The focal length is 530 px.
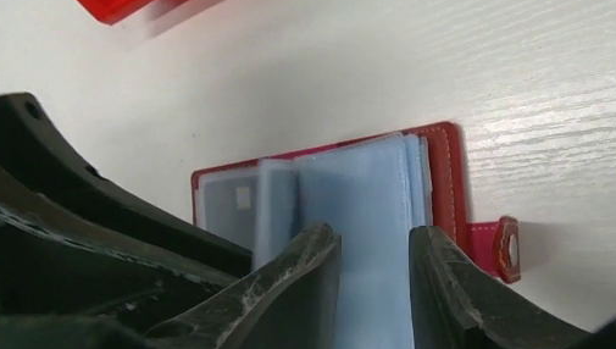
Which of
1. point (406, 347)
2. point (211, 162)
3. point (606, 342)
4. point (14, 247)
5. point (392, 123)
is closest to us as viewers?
point (606, 342)

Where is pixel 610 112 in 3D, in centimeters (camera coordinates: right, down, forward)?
(10.3, -2.1, 16.7)

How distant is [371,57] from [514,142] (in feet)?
0.251

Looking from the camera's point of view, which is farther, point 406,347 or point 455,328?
point 406,347

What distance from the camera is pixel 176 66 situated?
32.3 centimetres

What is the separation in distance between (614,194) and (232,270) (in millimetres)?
143

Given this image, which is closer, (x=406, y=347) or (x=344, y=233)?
(x=406, y=347)

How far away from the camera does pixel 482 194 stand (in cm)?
19.6

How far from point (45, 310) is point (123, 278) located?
0.087ft

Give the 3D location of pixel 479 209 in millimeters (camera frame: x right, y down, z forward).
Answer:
(67, 13, 196)

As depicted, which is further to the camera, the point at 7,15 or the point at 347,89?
the point at 7,15

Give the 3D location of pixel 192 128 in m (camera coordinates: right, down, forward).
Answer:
(-0.064, -0.026, 0.310)

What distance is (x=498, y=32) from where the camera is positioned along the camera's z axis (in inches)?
7.65

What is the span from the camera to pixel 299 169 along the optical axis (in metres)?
0.244

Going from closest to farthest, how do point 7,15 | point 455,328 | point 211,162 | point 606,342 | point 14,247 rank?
point 606,342, point 455,328, point 14,247, point 211,162, point 7,15

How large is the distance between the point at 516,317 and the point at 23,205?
15.1 cm

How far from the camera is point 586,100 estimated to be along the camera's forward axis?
0.172 metres

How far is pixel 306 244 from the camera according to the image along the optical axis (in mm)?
124

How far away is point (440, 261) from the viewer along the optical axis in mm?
108

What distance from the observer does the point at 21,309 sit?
0.593 ft

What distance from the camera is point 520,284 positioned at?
0.606 ft

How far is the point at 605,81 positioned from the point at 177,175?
9.17 inches

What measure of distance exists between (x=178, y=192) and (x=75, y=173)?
0.372 ft
